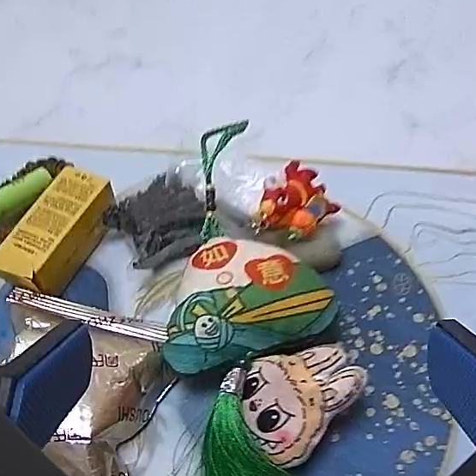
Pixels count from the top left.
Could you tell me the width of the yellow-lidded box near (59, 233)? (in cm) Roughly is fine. 4 centimetres
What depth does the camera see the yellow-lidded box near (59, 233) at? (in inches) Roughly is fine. 13 inches
